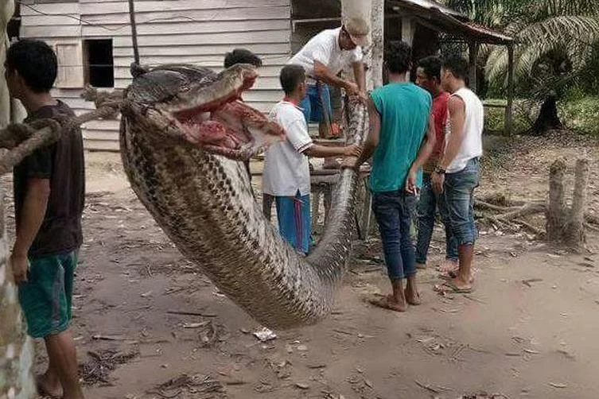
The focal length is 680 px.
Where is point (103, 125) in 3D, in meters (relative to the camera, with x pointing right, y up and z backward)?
(-3.97, 1.50, -13.77)

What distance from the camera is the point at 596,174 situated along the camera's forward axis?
11844 millimetres

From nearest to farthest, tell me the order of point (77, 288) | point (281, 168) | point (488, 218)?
point (281, 168) < point (77, 288) < point (488, 218)

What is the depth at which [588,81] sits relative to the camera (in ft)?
59.4

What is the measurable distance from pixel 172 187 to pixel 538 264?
520 centimetres

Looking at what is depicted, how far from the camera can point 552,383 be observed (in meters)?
4.18

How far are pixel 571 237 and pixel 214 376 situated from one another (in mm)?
4367

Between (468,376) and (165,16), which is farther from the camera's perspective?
(165,16)

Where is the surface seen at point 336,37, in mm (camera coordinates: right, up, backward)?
(306, 1353, -5699)

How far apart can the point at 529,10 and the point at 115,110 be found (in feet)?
60.8

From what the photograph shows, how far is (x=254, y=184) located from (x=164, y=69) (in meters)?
8.64

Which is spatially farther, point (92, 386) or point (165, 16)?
point (165, 16)

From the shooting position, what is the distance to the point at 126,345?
182 inches

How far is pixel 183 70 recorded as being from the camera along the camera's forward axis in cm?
199

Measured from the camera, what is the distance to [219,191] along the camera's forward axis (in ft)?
7.30

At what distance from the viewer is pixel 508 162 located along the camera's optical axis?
13602mm

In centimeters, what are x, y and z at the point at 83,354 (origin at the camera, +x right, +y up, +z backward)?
(-141, -101, -446)

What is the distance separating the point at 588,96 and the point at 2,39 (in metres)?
19.9

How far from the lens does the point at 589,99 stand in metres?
20.4

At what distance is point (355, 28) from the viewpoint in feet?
18.2

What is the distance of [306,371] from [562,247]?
12.5ft

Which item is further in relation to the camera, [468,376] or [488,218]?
[488,218]

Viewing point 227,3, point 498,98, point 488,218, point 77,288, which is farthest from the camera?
point 498,98
